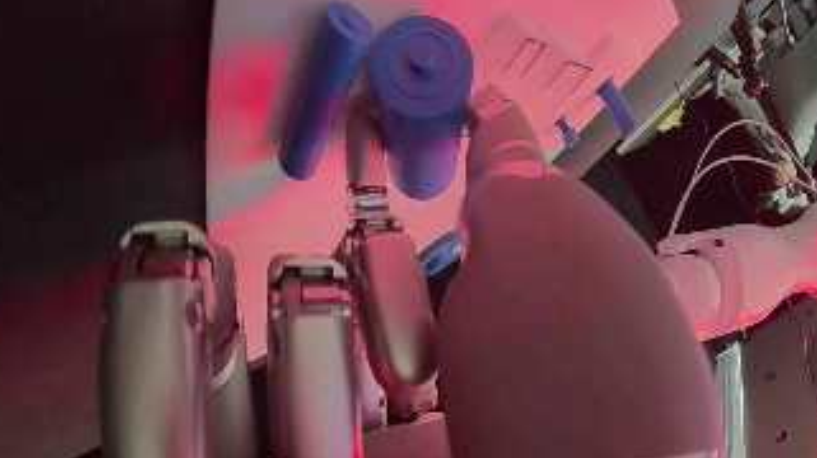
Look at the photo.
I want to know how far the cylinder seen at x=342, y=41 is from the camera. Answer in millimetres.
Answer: 79 millimetres
